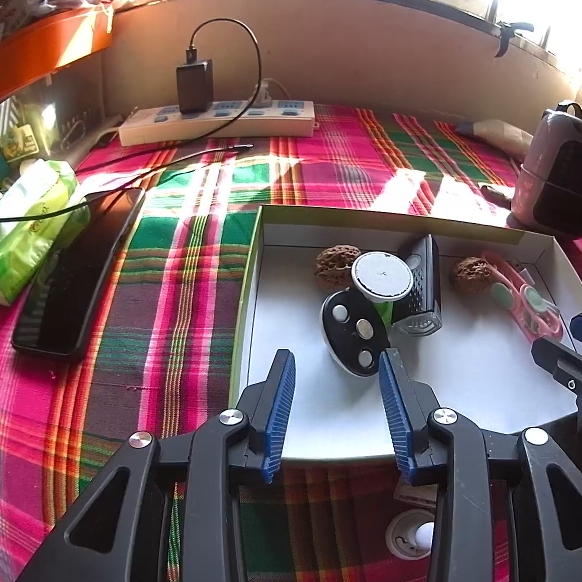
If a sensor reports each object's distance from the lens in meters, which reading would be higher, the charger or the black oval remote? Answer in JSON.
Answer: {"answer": "the charger"}
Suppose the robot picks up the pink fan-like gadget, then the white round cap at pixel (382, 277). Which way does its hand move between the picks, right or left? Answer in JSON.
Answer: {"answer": "left"}
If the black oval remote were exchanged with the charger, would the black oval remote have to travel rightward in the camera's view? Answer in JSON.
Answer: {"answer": "no"}
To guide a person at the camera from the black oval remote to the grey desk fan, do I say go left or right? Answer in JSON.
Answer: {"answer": "right"}
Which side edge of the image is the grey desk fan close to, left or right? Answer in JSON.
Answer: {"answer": "right"}
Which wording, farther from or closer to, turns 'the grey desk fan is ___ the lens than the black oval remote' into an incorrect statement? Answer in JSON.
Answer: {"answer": "closer to"}
